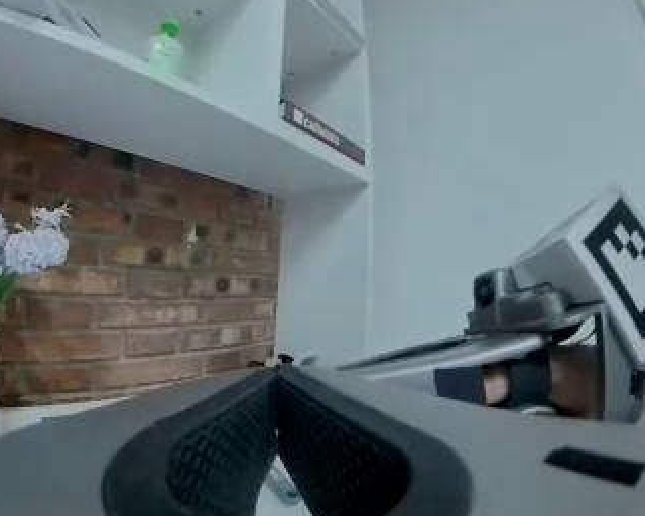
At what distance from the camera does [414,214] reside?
0.895 meters

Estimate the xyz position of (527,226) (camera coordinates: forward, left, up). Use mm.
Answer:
(725, -528, 69)

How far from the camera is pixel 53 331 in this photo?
0.391m

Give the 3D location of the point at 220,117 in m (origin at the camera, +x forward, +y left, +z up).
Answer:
(0.335, 0.123, 0.174)

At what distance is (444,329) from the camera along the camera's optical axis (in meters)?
0.831

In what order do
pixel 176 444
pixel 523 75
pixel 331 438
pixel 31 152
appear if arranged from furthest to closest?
pixel 523 75 → pixel 31 152 → pixel 331 438 → pixel 176 444

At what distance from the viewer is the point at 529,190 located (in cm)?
72.2

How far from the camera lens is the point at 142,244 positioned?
523 mm

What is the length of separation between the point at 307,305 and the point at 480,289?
1.757 ft

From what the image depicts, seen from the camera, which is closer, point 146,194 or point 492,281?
point 492,281

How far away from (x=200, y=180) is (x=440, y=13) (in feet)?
3.227

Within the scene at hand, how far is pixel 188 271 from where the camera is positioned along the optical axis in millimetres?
610

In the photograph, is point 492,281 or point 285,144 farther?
point 285,144

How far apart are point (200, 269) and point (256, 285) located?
0.574 ft

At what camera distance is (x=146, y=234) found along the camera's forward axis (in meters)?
0.528

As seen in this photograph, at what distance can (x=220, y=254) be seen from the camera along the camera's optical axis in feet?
2.224

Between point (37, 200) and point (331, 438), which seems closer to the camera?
point (331, 438)

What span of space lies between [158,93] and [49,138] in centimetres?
29.7

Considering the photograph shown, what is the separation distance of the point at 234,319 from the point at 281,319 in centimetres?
11.3

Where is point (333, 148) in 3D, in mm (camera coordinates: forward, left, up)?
(505, -22, 190)

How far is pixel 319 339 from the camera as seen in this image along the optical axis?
66.5 centimetres

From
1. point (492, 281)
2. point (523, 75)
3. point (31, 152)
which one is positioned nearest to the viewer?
point (492, 281)

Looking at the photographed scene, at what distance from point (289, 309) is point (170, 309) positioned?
0.274 metres
